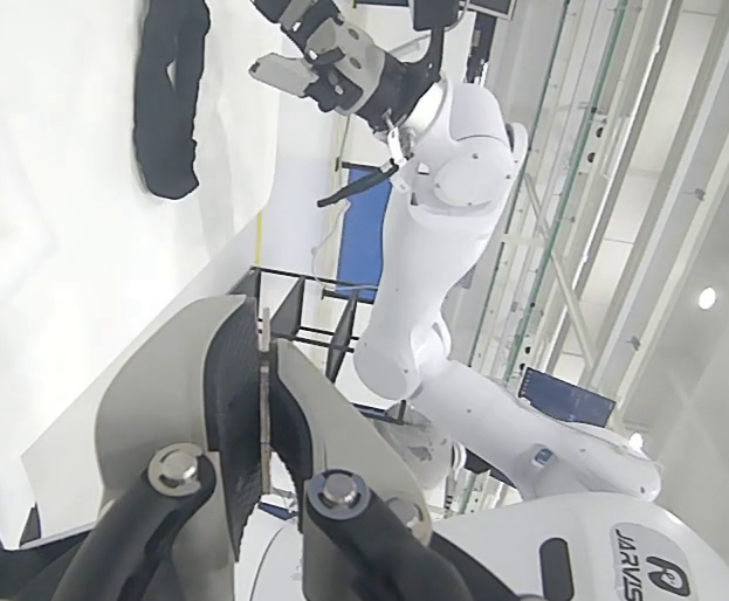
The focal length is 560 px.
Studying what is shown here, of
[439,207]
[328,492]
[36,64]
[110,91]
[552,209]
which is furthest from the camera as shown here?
[552,209]

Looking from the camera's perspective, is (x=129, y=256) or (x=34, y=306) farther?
(x=129, y=256)

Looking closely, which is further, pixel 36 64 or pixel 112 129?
pixel 112 129

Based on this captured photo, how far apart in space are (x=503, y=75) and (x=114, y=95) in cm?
519.5

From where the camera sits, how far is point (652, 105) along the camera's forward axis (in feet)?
16.52

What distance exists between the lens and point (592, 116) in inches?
202.83

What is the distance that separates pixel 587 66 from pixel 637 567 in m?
5.27

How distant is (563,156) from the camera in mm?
5369

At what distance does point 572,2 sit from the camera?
4781 mm

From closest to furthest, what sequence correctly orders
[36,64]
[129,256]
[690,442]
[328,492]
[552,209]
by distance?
[328,492]
[36,64]
[129,256]
[690,442]
[552,209]

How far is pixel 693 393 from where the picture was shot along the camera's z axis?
494.7 cm

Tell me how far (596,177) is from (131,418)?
5772 millimetres

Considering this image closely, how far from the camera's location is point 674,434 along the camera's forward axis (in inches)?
200.43

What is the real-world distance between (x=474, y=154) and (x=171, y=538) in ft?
1.66

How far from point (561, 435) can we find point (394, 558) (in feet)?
2.18

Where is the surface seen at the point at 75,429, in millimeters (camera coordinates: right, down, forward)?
(-931, 418, 1665)

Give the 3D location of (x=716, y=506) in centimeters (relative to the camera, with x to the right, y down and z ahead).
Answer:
(271.6, 159.9, 463.9)

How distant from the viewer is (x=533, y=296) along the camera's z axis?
586.1cm

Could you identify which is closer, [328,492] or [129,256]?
[328,492]

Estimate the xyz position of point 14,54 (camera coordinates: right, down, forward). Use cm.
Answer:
(-18.9, -13.7, 28.2)

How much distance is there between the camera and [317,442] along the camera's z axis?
0.322 feet

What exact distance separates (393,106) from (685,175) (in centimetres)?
499.4

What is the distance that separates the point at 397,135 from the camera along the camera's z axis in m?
0.52
